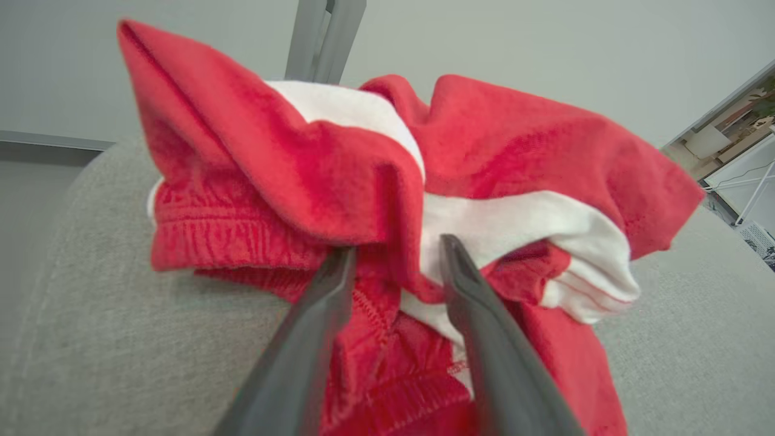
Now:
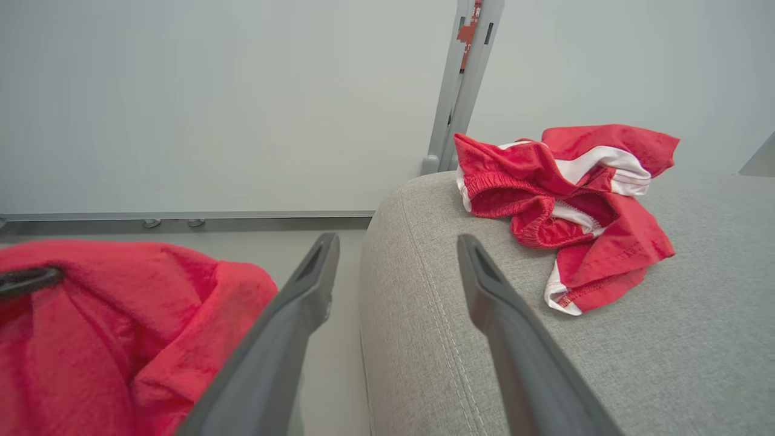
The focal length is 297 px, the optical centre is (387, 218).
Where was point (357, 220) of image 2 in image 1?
hidden
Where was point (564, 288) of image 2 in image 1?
out of view
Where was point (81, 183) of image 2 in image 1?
out of view
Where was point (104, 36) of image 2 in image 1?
out of view
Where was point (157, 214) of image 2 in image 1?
out of view
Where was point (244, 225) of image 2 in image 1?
out of view
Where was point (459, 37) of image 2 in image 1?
out of view
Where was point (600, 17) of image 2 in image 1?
out of view
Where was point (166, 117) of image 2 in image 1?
out of view
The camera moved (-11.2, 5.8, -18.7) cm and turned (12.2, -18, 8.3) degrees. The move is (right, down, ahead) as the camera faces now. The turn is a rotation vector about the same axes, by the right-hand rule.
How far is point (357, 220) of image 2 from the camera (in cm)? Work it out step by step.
In image 1: hidden, so can't triangulate
Estimated depth ≈ 82.9 cm
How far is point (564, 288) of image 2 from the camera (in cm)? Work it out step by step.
In image 1: out of view, so can't triangulate
Estimated depth ≈ 21.0 cm
